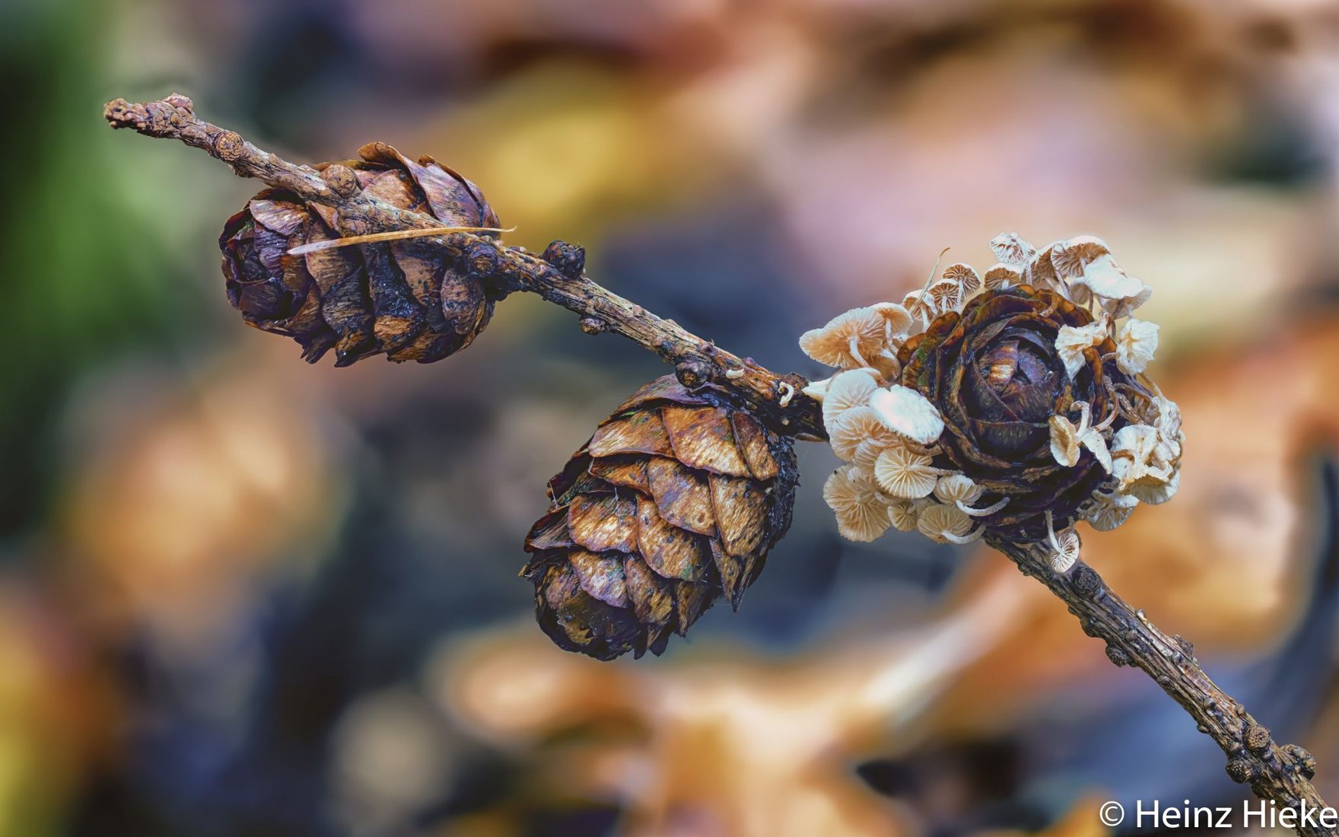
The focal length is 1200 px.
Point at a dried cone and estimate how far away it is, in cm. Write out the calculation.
Pixel: (363, 273)
Edges: (224, 271), (475, 276)
Apparent span = sqrt((475 - 224)**2 + (276 - 271)**2) = 251 px
Physical span ~ 2.5 cm
Depth = focal length * physical span / apparent span = 1200 * 2.5 / 251 = 12.0 cm
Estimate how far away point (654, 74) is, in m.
0.136
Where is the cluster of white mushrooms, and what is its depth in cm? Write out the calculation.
Pixel: (914, 424)
Edges: (829, 434), (1150, 359)
Apparent span = sqrt((1150 - 829)**2 + (434 - 359)**2) = 330 px
Physical span ~ 3.1 cm
Depth = focal length * physical span / apparent span = 1200 * 3.1 / 330 = 11.3 cm
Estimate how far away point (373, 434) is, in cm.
13.3
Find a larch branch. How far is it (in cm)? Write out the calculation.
Pixel: (780, 412)
Edges: (114, 103), (1333, 835)
Apparent span = sqrt((1333 - 114)**2 + (835 - 103)**2) = 1422 px
Physical span ~ 14.2 cm
Depth = focal length * physical span / apparent span = 1200 * 14.2 / 1422 = 12.0 cm
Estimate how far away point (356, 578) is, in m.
0.131
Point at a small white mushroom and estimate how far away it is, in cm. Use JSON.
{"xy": [1097, 275], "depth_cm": 11.0}
